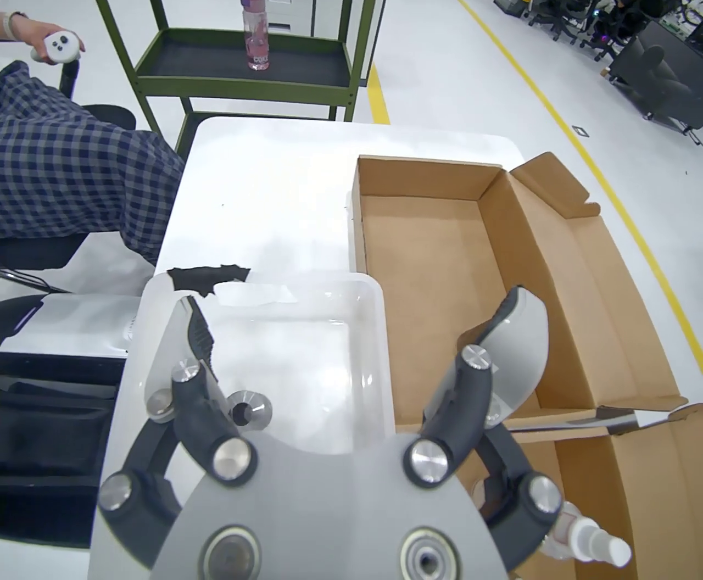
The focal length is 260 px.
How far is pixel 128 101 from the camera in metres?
1.338

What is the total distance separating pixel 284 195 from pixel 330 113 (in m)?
1.028

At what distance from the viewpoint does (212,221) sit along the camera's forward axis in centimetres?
36.4

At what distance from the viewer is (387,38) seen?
1.940m

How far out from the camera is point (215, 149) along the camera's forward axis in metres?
0.419

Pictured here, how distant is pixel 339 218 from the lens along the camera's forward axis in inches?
15.14

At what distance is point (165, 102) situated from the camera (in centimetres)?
134.4

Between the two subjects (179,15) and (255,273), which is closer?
(255,273)

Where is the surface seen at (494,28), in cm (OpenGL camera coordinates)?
(153.4, 257.1, -239.6)

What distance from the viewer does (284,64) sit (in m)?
0.878

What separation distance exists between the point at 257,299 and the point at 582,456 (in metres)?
0.365

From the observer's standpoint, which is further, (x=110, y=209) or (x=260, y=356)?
(x=110, y=209)

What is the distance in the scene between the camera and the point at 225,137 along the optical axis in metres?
0.432

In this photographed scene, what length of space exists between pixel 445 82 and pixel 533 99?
2.360ft

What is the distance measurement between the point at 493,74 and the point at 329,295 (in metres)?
2.612

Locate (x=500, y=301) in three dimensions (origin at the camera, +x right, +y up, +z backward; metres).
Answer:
(0.210, -0.025, -0.343)

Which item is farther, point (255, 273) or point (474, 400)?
point (255, 273)

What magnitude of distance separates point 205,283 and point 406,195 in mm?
311

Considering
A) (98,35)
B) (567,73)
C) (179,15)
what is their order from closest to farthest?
(98,35), (179,15), (567,73)

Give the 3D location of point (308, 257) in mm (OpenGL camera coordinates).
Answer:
(-46, 34, -354)

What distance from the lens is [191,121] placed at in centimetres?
106.2

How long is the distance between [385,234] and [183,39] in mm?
1134

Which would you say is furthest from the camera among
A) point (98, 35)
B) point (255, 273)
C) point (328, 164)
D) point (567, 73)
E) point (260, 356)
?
point (567, 73)
